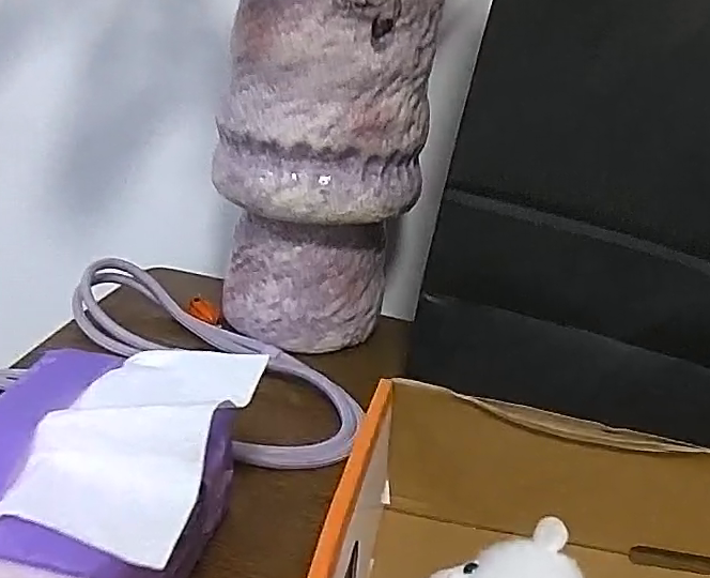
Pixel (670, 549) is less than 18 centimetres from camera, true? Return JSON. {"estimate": false}
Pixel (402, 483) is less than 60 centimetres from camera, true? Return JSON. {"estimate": true}
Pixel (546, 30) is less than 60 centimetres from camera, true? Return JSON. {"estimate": true}
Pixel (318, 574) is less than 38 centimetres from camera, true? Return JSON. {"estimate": true}
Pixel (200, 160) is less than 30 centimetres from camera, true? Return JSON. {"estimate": false}
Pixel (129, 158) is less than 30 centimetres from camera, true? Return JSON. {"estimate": false}
